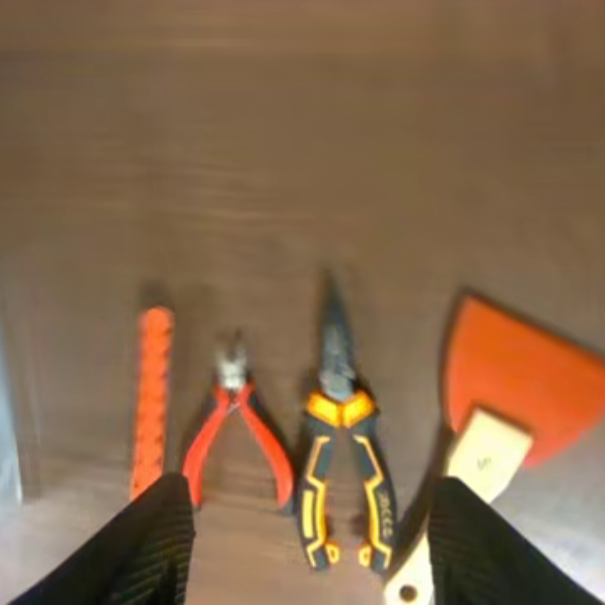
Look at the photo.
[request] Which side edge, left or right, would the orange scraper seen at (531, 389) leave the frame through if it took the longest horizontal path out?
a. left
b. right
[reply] a
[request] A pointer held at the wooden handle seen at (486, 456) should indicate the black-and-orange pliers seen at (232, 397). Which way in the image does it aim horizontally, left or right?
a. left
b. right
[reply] a
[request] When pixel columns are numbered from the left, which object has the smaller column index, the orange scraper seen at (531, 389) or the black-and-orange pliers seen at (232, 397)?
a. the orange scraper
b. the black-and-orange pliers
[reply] b
